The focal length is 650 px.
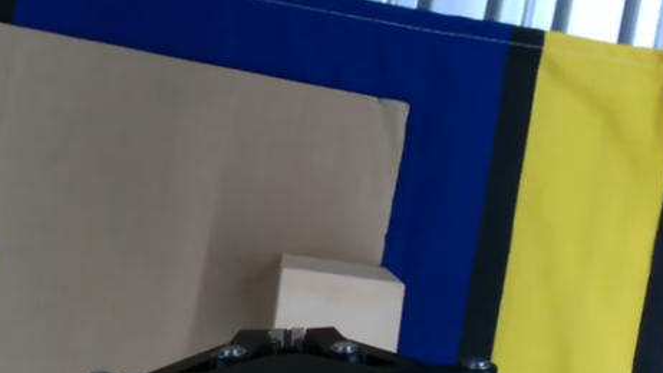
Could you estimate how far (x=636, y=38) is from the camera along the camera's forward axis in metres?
0.385

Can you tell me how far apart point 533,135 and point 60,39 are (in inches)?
10.95

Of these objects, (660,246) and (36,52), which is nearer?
(36,52)

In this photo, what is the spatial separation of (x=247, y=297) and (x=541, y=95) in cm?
20.6

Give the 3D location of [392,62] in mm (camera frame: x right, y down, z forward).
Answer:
(35, -72, 379)

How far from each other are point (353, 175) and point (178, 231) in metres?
0.106

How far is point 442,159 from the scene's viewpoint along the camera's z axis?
38.1 centimetres

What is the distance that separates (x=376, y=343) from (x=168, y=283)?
0.128 metres

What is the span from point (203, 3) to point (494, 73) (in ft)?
0.571

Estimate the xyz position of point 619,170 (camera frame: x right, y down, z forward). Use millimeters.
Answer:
(165, -10, 385)

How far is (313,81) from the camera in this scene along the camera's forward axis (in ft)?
1.233

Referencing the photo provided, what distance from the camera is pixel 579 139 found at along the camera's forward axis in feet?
1.259

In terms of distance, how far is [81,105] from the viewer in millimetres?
365

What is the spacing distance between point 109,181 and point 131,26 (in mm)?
91

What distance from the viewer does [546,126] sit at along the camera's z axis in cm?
38.3

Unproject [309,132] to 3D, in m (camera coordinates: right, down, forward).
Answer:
(-0.013, -0.031, 0.373)

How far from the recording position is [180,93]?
369 mm

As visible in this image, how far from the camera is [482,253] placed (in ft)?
1.258

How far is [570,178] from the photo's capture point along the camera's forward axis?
38.4 centimetres
